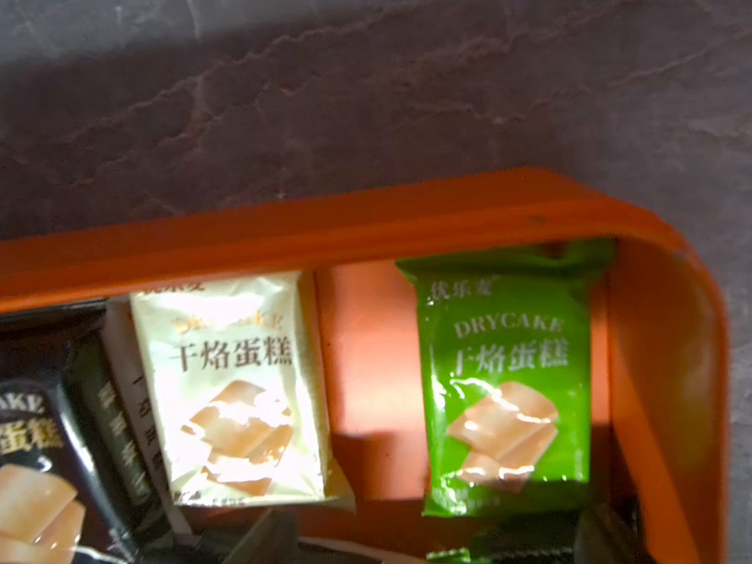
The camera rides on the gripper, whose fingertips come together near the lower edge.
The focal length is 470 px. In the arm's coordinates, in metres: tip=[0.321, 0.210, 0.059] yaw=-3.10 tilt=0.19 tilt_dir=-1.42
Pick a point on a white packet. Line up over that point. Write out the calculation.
White packet: pixel (236, 386)
Going straight down, the gripper lands at: (436, 440)
Error right in the image ≈ -0.051 m
Error up in the image ≈ 0.015 m
Image right, in the arm's axes = (cos(yaw), sin(yaw)) = (cos(-3.10), sin(-3.10)) = (-0.999, -0.042)
Image up, in the arm's axes = (-sin(yaw), cos(yaw)) = (0.042, -0.999)
Move = error right × image right + error up × image up = -0.051 × (-0.999, -0.042) + 0.015 × (0.042, -0.999) = (0.052, -0.013) m
Target = tip + move = (0.321, 0.210) + (0.052, -0.013) = (0.373, 0.197) m
Distance to move = √(0.052² + (-0.013)²) = 0.054 m
Lined up already (within 0.02 m)? 0.054 ≥ 0.02, so no
